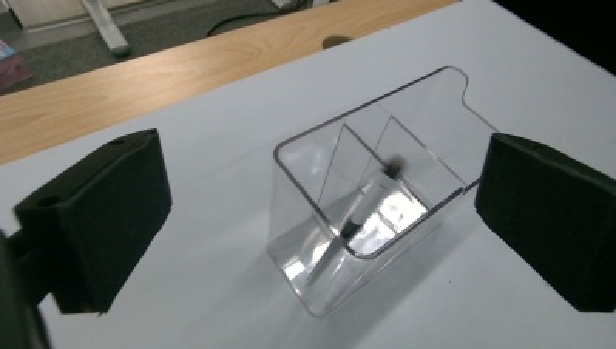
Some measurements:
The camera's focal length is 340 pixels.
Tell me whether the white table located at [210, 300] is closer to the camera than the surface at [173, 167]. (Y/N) Y
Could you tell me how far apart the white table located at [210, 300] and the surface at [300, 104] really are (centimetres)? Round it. 18 centimetres
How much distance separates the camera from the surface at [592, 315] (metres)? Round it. 0.23 metres
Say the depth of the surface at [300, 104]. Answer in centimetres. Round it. 31 centimetres
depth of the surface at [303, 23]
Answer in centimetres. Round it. 42 centimetres
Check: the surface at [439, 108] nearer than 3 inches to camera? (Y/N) N
